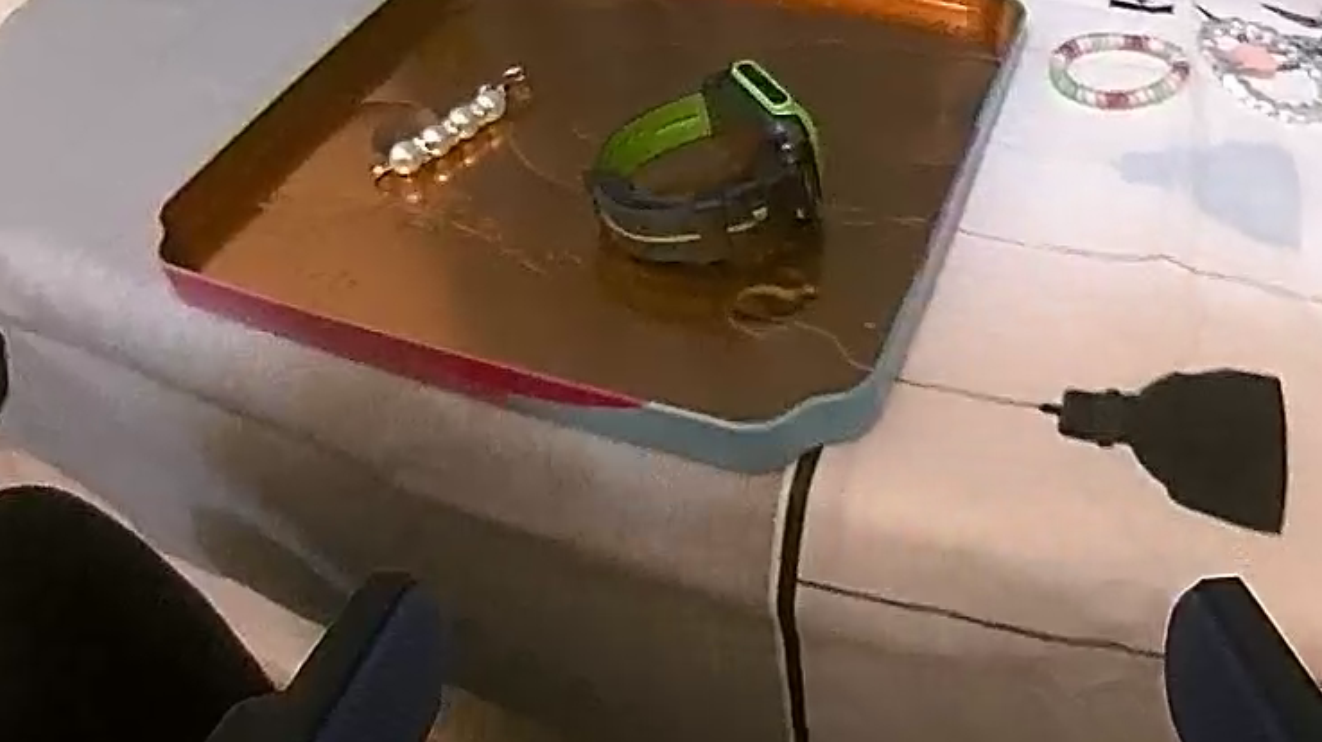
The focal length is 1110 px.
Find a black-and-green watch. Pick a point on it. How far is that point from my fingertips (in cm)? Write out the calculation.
Where the fingertips would meet: at (808, 586), depth ≈ 12.9 cm
Black-and-green watch: at (759, 205), depth ≈ 32.5 cm
Forward = object depth - fingertip depth = 32.5 - 12.9 = 19.6 cm
Right of the fingertips ≈ -1.3 cm
Down from the fingertips ≈ -5.9 cm
Straight-line distance = sqrt(forward^2 + right^2 + down^2) = sqrt(19.6^2 + (-1.3)^2 + (-5.9)^2) = 20.5 cm
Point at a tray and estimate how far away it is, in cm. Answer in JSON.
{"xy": [481, 276], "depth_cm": 33.4}
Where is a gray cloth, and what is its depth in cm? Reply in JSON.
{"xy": [580, 560], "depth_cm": 30.1}
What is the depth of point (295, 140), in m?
0.390
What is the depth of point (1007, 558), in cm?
25.9
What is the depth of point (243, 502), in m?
0.369
